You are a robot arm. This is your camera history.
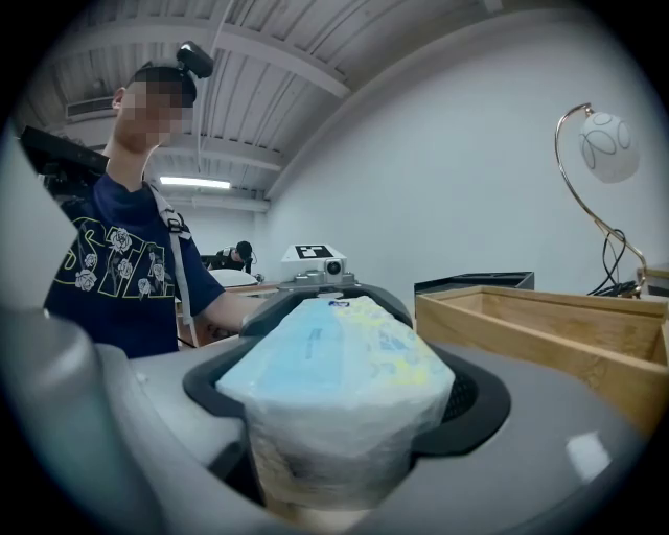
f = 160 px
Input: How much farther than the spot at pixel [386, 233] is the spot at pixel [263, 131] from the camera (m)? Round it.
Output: roughly 0.7 meters
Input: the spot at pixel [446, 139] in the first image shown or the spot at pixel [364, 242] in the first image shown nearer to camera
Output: the spot at pixel [446, 139] in the first image shown
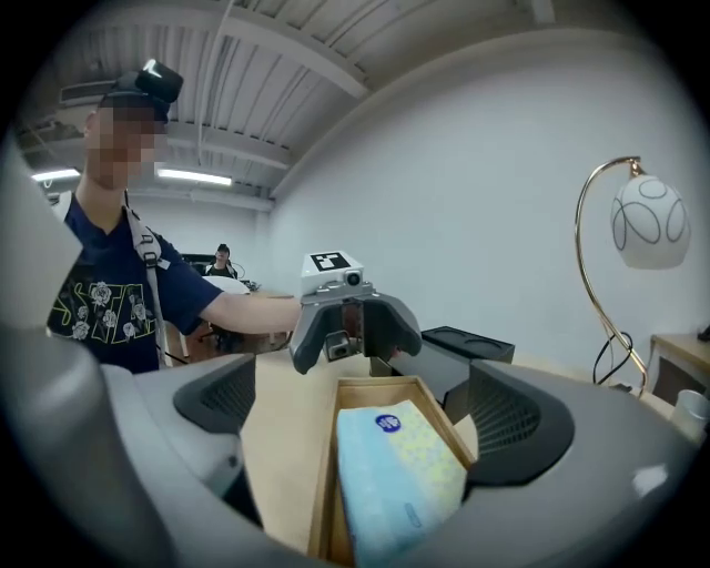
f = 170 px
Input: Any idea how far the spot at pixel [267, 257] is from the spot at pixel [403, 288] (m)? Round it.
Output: roughly 3.0 meters
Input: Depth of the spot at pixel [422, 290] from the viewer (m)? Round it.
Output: roughly 0.9 meters
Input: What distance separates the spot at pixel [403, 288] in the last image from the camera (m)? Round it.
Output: roughly 1.0 meters
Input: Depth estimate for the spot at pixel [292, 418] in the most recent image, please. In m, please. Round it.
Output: roughly 0.2 meters
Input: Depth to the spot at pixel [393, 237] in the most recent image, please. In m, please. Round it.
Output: roughly 1.1 meters
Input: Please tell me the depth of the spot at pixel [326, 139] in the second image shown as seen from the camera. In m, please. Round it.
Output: roughly 1.6 meters
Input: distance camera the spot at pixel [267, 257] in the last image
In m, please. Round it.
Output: roughly 3.1 meters
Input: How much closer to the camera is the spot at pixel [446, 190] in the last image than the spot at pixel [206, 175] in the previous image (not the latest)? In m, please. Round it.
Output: 1.6 meters
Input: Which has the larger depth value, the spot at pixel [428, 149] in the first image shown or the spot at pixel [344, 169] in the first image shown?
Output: the spot at pixel [344, 169] in the first image shown
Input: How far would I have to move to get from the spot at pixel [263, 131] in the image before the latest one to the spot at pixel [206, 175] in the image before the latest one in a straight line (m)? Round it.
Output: roughly 1.7 meters
